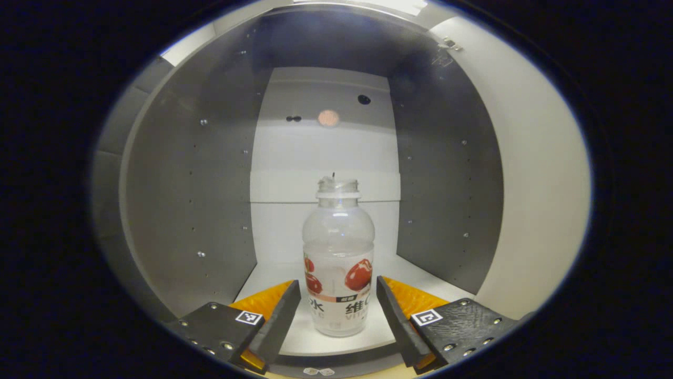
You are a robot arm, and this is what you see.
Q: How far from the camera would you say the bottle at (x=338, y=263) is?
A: About 134 mm.
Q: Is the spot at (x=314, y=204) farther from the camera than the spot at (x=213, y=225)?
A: yep
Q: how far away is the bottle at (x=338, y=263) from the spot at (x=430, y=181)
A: Roughly 283 mm.
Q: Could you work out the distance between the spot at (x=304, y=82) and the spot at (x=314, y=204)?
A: Looks like 404 mm.
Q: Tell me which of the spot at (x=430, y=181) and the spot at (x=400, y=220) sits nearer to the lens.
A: The spot at (x=430, y=181).
